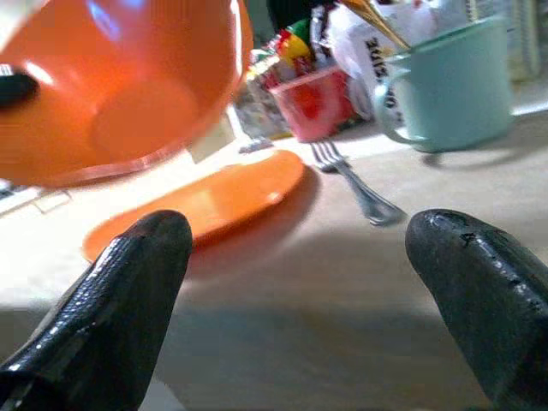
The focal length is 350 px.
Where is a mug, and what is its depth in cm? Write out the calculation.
Pixel: (449, 81)
Edges: (378, 119), (508, 71)
Span in pixels = √((508 - 378)² + (119 - 71)²) = 139 px
Actual span ≈ 9.4 cm
Depth = focal length × actual span / span in pixels = 350 × 9.4 / 139 = 23.7 cm
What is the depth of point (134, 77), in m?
0.272
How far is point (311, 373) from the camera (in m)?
0.161
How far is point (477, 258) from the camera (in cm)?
7.1
